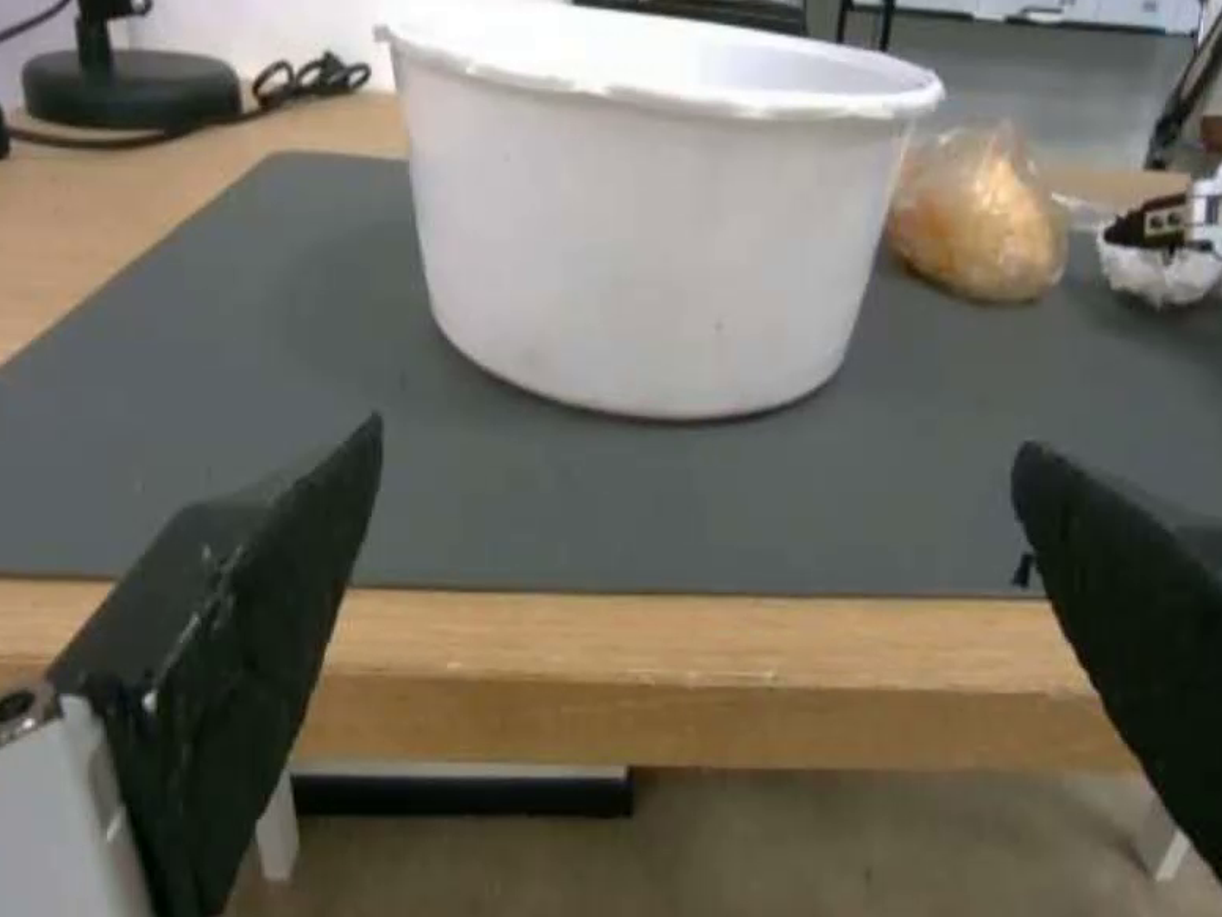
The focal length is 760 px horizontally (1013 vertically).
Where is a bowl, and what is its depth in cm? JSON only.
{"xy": [668, 219], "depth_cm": 25.1}
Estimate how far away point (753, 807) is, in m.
1.197
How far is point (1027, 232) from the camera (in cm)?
41.8
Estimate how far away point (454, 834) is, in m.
1.121
